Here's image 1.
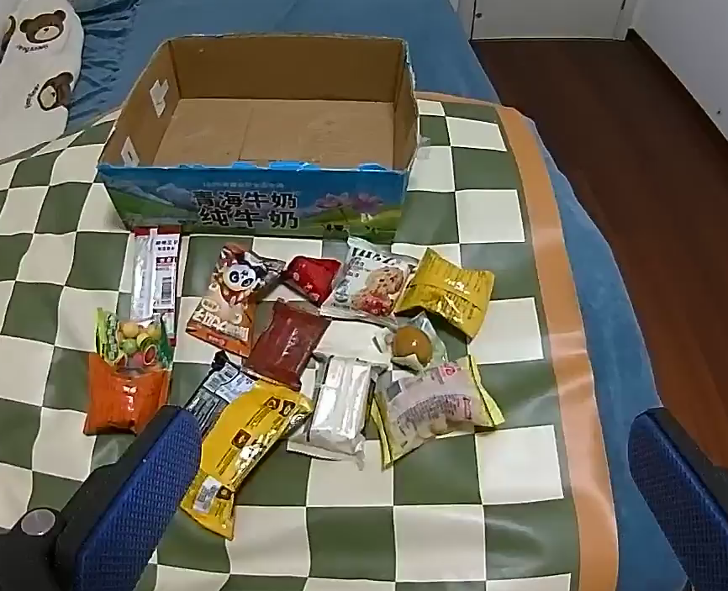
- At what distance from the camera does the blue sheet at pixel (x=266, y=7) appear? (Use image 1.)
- Somewhere near 148.9 cm.
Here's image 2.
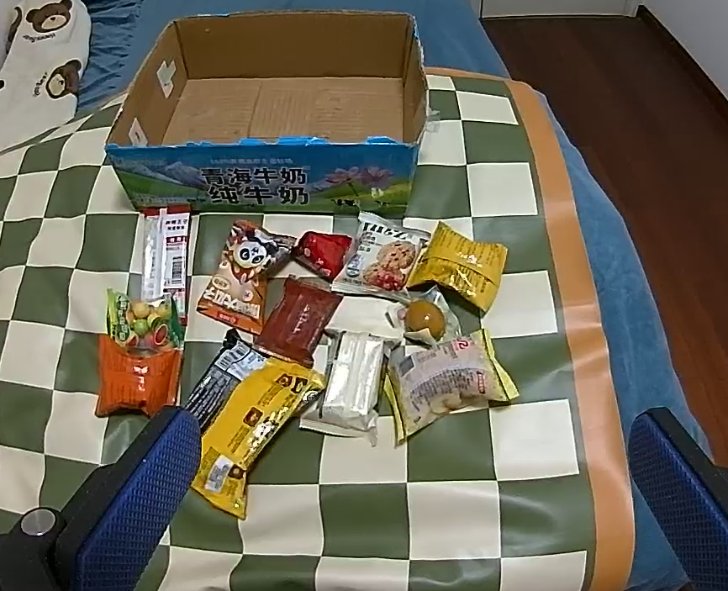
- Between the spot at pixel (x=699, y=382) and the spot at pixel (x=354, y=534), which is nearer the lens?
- Closer: the spot at pixel (x=354, y=534)
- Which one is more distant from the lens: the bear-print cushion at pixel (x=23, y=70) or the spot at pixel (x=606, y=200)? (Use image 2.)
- The bear-print cushion at pixel (x=23, y=70) lies farther out.
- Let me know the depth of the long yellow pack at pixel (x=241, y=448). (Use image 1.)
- Estimated at 47.7 cm.
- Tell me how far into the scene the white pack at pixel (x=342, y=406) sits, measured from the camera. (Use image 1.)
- Its depth is about 49.7 cm.
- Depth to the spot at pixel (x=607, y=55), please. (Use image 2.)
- It's 190.4 cm away.
